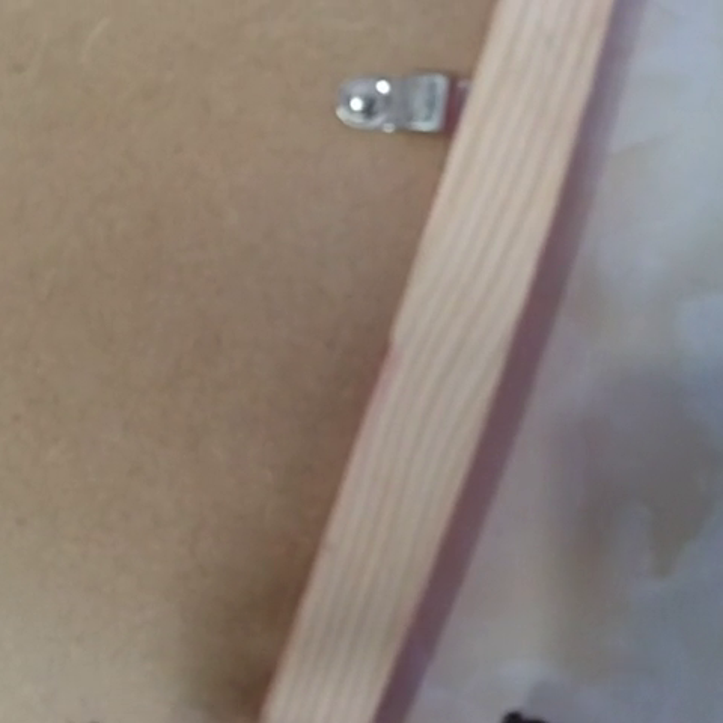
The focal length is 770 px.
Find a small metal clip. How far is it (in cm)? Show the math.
Pixel: (420, 101)
Edges: (338, 102), (460, 102)
Size in the image = 460 - 338 = 122 px
Physical size ≈ 1.8 cm
Distance = focal length * physical size / size in the image = 770 * 1.8 / 122 = 11.4 cm
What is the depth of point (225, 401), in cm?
11.5
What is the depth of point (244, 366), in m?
0.115
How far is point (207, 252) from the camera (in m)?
0.116
